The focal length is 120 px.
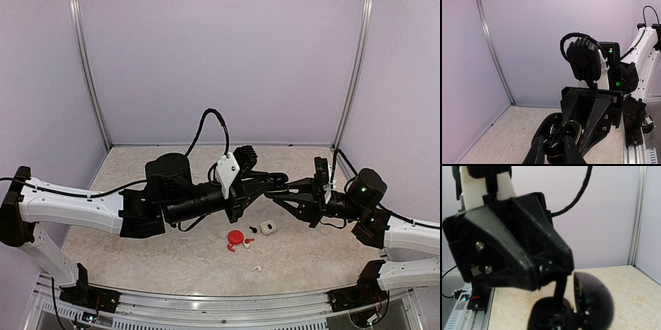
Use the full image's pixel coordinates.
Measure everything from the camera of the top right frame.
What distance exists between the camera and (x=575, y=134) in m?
0.119

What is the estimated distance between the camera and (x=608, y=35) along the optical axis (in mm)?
480

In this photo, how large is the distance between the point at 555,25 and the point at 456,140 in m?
0.794

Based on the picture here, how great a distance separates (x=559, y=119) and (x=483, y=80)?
703mm

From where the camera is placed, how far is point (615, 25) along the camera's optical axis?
1.464 feet

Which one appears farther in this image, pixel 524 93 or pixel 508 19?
pixel 524 93

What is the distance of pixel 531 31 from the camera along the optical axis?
60.1 cm

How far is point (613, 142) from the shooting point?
14.82 inches

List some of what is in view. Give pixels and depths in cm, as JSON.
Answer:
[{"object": "open black charging case", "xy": [577, 131], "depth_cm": 11.5}, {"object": "small glossy black earbud", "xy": [555, 148], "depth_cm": 8.6}]

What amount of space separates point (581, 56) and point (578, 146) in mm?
97

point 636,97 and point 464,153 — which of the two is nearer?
point 636,97

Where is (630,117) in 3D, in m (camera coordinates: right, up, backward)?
(0.273, -0.122, -0.346)

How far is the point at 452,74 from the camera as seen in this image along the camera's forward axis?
18.96 inches

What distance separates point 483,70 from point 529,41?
1.141ft

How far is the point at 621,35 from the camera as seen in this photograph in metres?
0.457

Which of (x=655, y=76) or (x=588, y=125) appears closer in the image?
(x=588, y=125)

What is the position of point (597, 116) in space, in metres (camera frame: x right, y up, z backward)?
(0.052, -0.039, -0.128)

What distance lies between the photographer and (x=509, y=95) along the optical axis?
2.850 ft
